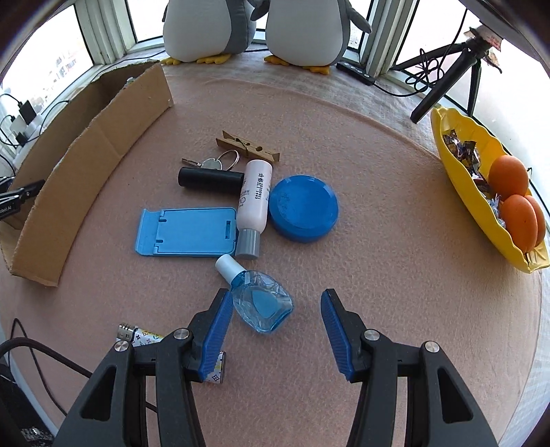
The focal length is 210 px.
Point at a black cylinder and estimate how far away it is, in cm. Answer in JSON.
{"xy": [209, 179], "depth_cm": 14.8}
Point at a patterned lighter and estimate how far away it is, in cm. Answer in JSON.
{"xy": [144, 338], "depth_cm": 11.0}
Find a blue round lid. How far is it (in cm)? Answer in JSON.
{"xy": [303, 208], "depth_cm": 14.2}
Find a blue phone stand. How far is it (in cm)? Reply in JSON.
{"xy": [185, 232], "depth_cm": 14.3}
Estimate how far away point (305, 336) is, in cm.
12.6
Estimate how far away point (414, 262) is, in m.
0.146
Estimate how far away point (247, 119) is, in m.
0.191
